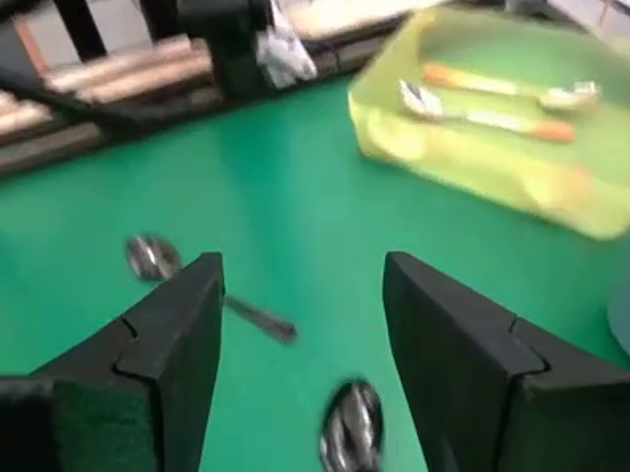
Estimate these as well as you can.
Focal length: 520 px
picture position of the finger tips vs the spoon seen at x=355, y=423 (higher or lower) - higher
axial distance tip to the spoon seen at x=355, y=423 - 16.1 centimetres
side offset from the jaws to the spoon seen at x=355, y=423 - right 5.7 centimetres
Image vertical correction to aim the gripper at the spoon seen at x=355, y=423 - down
